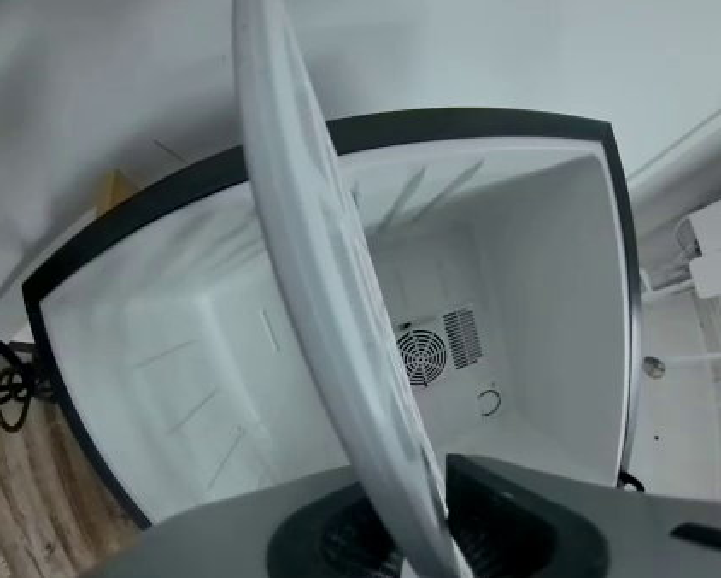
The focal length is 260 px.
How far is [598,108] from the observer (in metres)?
0.361

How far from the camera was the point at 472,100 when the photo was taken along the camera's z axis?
36.2cm

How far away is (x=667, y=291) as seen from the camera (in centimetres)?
95.2

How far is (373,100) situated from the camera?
34.5 centimetres

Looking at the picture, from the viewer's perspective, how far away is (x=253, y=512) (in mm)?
60

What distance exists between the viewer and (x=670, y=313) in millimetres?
1282

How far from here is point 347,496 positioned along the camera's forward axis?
0.209 ft

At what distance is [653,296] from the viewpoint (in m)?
1.051

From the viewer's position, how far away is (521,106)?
1.237 ft
